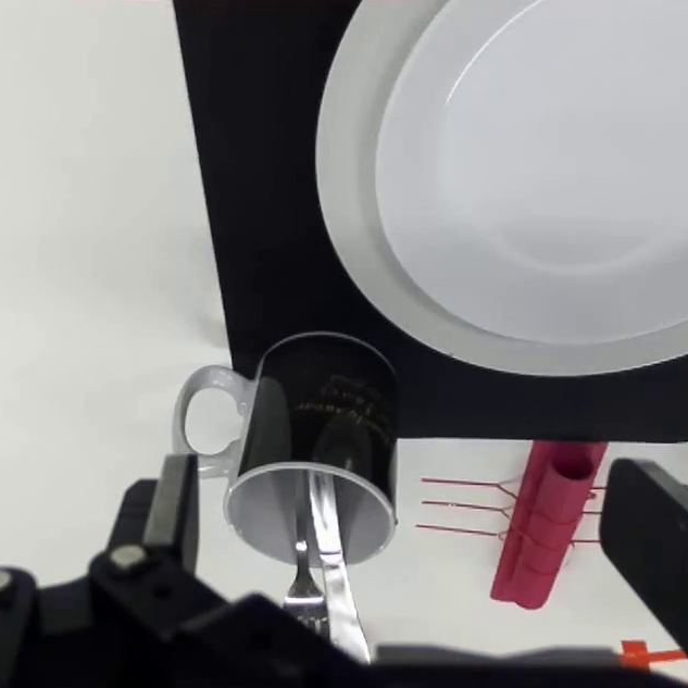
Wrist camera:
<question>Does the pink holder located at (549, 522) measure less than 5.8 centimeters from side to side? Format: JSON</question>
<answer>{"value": true}</answer>
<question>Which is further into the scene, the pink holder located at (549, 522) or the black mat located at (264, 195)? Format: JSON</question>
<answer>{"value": "pink holder"}</answer>
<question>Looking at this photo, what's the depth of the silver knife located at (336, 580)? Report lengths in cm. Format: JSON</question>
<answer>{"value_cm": 39.8}</answer>
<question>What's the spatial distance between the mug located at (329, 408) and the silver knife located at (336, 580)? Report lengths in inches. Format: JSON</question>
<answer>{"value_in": 3.8}</answer>
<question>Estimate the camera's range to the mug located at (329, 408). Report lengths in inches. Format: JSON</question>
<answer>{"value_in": 14.8}</answer>
